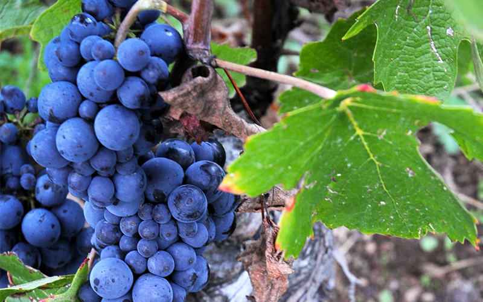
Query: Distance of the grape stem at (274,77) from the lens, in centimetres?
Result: 24.2 centimeters
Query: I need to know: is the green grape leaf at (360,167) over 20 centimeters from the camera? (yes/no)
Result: yes
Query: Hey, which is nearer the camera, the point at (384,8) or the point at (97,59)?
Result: the point at (97,59)
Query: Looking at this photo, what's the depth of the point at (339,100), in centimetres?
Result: 22.3 centimeters
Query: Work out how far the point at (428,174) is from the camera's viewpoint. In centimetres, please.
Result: 24.4 centimeters
